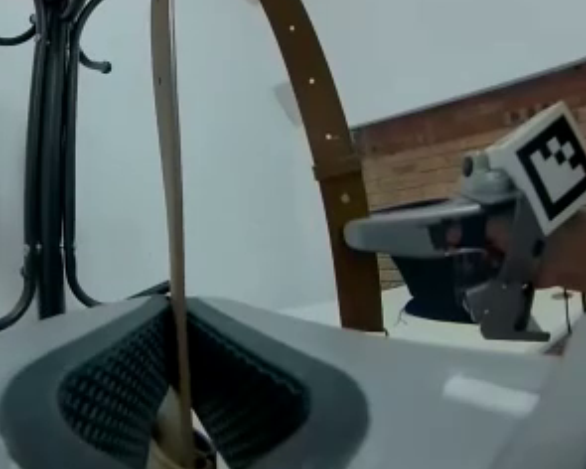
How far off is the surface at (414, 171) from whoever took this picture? About 1.465 metres
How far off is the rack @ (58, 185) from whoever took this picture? About 0.241 metres
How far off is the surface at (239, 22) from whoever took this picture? About 1.139 metres
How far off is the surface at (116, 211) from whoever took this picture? About 0.664 metres
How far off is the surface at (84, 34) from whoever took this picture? About 0.543 metres
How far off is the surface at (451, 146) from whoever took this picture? About 1.378 metres
